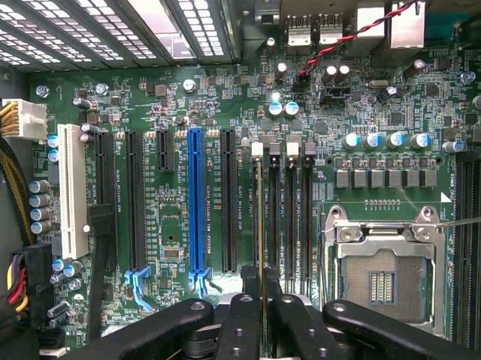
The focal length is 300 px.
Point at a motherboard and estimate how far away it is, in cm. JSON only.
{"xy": [218, 161], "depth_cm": 19.3}
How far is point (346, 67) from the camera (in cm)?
17.3
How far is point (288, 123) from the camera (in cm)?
18.9
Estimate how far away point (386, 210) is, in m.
0.186
